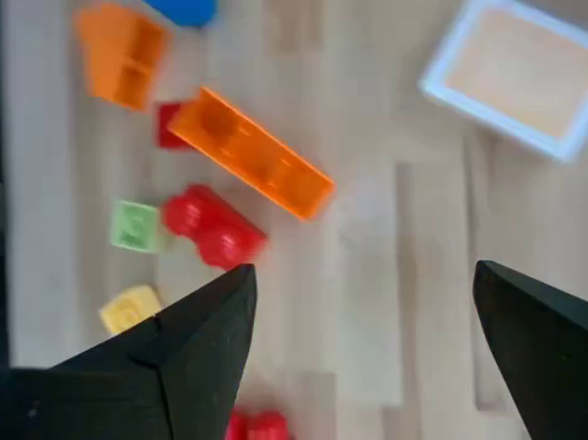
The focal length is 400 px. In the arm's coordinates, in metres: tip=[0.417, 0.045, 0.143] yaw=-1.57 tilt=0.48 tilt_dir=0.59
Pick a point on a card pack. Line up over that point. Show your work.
Card pack: at (528, 77)
Spot straight below the gripper: (418, 255)
Error right in the image ≈ 0.061 m
Error up in the image ≈ 0.100 m
Image right, in the arm's axes = (cos(yaw), sin(yaw)) = (cos(-1.57), sin(-1.57)) = (0.001, -1.000)
Image up, in the arm's axes = (-sin(yaw), cos(yaw)) = (1.000, 0.001)
Move = error right × image right + error up × image up = 0.061 × (0.001, -1.000) + 0.100 × (1.000, 0.001) = (0.100, -0.061) m
New position = tip + move = (0.417, 0.045) + (0.100, -0.061) = (0.517, -0.016) m
Length of the move = √(0.100² + (-0.061)²) = 0.117 m
Lined up before the move (within 0.02 m)? 0.117 ≥ 0.02, so no
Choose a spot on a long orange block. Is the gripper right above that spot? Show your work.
Long orange block: at (253, 151)
Spot straight below the gripper: (418, 255)
Error right in the image ≈ -0.093 m
Error up in the image ≈ 0.062 m
Image right, in the arm's axes = (cos(yaw), sin(yaw)) = (cos(-1.57), sin(-1.57)) = (0.001, -1.000)
Image up, in the arm's axes = (-sin(yaw), cos(yaw)) = (1.000, 0.001)
Move = error right × image right + error up × image up = -0.093 × (0.001, -1.000) + 0.062 × (1.000, 0.001) = (0.062, 0.093) m
New position = tip + move = (0.417, 0.045) + (0.062, 0.093) = (0.479, 0.138) m
Length of the move = √(0.062² + 0.093²) = 0.112 m
Lined up (within 0.02 m)? 0.112 ≥ 0.02, so no
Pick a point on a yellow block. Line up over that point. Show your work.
Yellow block: at (133, 309)
Spot straight below the gripper: (418, 255)
Error right in the image ≈ -0.191 m
Error up in the image ≈ -0.040 m
Image right, in the arm's axes = (cos(yaw), sin(yaw)) = (cos(-1.57), sin(-1.57)) = (0.001, -1.000)
Image up, in the arm's axes = (-sin(yaw), cos(yaw)) = (1.000, 0.001)
Move = error right × image right + error up × image up = -0.191 × (0.001, -1.000) + (-0.040) × (1.000, 0.001) = (-0.040, 0.191) m
New position = tip + move = (0.417, 0.045) + (-0.040, 0.191) = (0.377, 0.236) m
Length of the move = √((-0.040)² + 0.191²) = 0.195 m
Lined up before the move (within 0.02 m)? 0.195 ≥ 0.02, so no
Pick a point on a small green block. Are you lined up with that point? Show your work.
Small green block: at (135, 226)
Spot straight below the gripper: (418, 255)
Error right in the image ≈ -0.189 m
Error up in the image ≈ 0.017 m
Image right, in the arm's axes = (cos(yaw), sin(yaw)) = (cos(-1.57), sin(-1.57)) = (0.001, -1.000)
Image up, in the arm's axes = (-sin(yaw), cos(yaw)) = (1.000, 0.001)
Move = error right × image right + error up × image up = -0.189 × (0.001, -1.000) + 0.017 × (1.000, 0.001) = (0.017, 0.189) m
New position = tip + move = (0.417, 0.045) + (0.017, 0.189) = (0.434, 0.234) m
Length of the move = √(0.017² + 0.189²) = 0.190 m
Lined up (within 0.02 m)? 0.190 ≥ 0.02, so no
